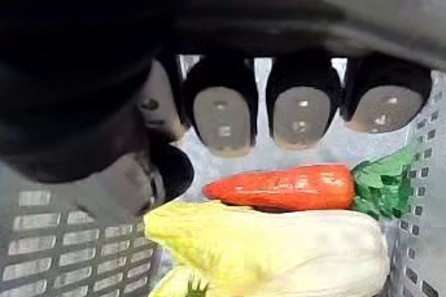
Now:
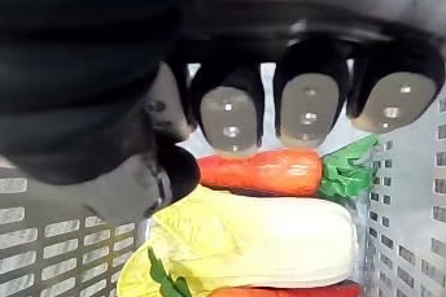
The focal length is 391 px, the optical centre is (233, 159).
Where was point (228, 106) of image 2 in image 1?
moved
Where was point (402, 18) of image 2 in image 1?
on the gripper
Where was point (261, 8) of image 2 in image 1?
on the gripper
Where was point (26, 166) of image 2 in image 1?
on the gripper
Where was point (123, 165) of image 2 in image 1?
on the gripper
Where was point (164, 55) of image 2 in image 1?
on the gripper
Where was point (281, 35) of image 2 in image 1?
on the gripper
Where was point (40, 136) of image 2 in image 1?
on the gripper
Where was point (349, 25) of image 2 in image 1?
on the gripper
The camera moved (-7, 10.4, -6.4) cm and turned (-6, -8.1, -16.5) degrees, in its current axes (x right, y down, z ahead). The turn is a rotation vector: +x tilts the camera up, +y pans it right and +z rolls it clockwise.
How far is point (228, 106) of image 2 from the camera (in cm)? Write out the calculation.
In image 1: it moved, so can't triangulate
Depth by eye ≈ 9.3 cm
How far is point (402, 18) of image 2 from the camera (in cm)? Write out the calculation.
In image 1: it moves with the camera, so can't triangulate
Depth by eye ≈ 7.5 cm
